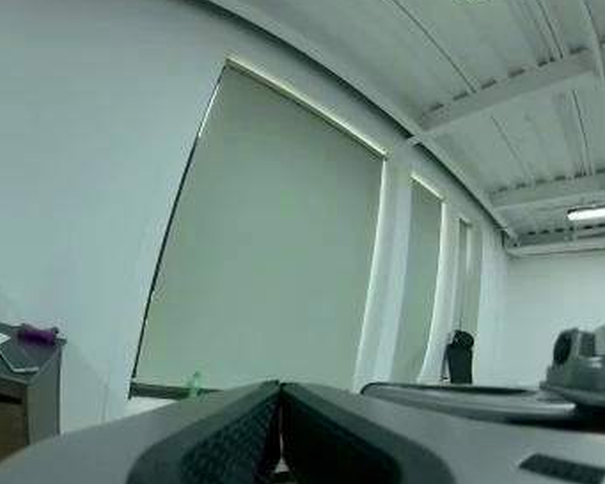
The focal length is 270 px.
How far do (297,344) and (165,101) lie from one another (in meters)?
1.646

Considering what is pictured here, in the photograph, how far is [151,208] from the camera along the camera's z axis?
1135 millimetres

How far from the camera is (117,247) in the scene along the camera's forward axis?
1.031 m

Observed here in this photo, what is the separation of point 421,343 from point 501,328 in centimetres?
218.9

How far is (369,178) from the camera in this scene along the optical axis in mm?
2270

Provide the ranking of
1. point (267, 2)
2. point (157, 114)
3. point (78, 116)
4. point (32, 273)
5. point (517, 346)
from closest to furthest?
point (32, 273) < point (78, 116) < point (157, 114) < point (267, 2) < point (517, 346)

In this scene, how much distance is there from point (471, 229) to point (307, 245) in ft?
9.071

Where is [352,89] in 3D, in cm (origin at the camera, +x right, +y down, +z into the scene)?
(41.1, -121.8, 199.5)

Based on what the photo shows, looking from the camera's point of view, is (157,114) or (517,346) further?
(517,346)

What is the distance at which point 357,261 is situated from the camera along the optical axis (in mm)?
2091

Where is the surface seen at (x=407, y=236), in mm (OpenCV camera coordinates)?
(900, -47, 2262)

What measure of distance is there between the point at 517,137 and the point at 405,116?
47.83 inches

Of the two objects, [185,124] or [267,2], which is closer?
[185,124]

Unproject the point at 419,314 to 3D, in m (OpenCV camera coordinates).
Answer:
(1.151, 0.704, 2.504)

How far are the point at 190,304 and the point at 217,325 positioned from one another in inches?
7.75

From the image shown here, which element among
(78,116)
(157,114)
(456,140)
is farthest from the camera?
(456,140)

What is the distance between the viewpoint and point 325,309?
6.134ft

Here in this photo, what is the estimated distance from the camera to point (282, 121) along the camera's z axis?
180.5 cm

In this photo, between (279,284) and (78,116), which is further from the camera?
(279,284)

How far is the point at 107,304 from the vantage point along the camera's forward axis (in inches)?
38.52

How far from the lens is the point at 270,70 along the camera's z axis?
1615 mm

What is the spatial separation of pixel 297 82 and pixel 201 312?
1.642m

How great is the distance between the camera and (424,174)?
260.7 centimetres
